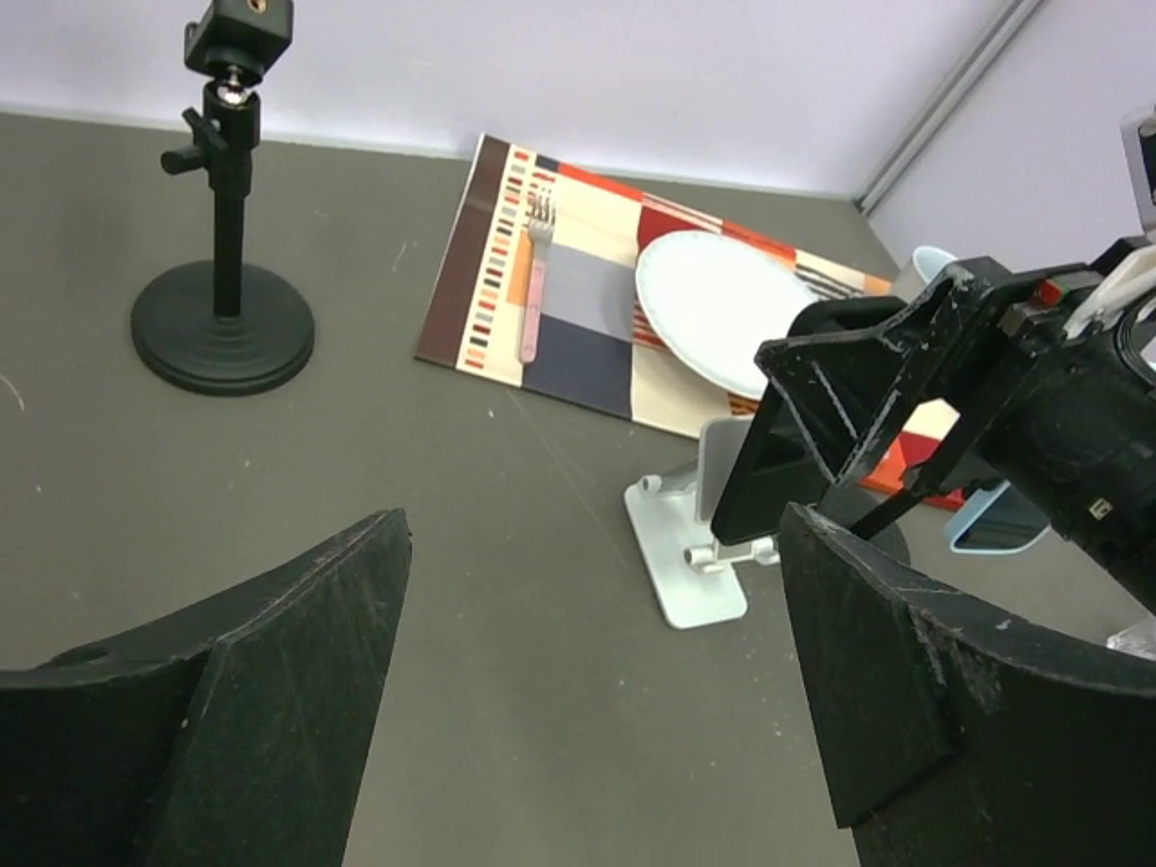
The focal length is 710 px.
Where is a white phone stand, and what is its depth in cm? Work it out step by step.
Location: (672, 506)
Endpoints: (688, 465), (720, 621)
Size in pixels = sqrt((720 - 688)^2 + (621 - 465)^2) = 159 px
Actual size ≈ 11.2 cm
Depth = focal length * actual size / size in pixels = 710 * 11.2 / 159 = 50.0 cm
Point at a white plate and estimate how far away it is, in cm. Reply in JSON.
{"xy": [716, 297], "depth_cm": 66.6}
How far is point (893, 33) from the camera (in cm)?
77.3
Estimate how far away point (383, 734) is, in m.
0.377
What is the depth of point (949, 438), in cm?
25.5
